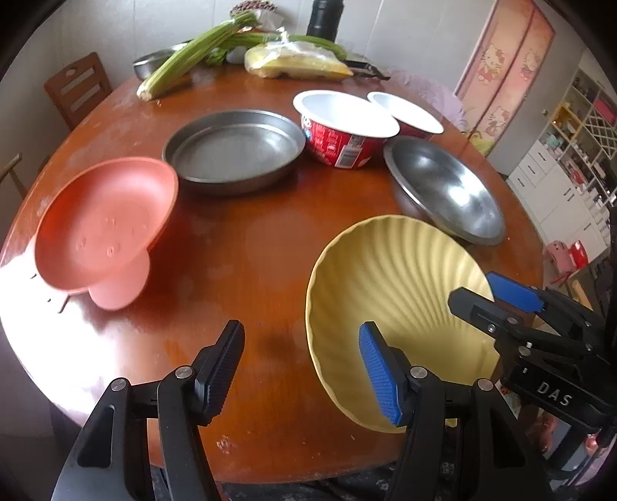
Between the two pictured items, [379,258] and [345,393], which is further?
[379,258]

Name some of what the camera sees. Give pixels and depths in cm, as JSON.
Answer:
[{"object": "orange footed dish", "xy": [104, 227], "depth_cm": 14.5}, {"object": "round wooden table", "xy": [247, 247], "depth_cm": 16.5}, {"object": "flat steel pan", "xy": [235, 148], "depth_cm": 21.8}, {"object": "yellow shell-shaped plate", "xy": [390, 293], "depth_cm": 15.5}, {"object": "steel bowl", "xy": [444, 189], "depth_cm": 23.5}]

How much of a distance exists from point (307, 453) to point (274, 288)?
4.18 inches

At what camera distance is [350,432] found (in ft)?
0.37

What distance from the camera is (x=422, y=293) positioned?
6.19 inches

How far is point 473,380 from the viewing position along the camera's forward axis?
0.380 ft

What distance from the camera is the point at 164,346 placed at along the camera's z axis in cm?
12.1

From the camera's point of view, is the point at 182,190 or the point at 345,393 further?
the point at 182,190

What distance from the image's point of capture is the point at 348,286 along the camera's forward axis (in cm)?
14.8

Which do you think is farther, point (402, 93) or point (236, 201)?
point (402, 93)

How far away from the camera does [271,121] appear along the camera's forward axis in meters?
0.23

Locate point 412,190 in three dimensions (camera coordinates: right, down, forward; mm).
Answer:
(81, -55, 159)

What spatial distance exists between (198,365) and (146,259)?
2.99 inches

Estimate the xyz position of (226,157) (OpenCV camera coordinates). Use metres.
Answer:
(-0.077, -0.106, 0.210)

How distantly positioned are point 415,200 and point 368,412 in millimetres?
142

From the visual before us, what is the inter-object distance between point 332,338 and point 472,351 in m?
0.11

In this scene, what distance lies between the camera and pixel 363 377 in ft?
0.40

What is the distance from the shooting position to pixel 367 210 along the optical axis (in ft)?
0.67
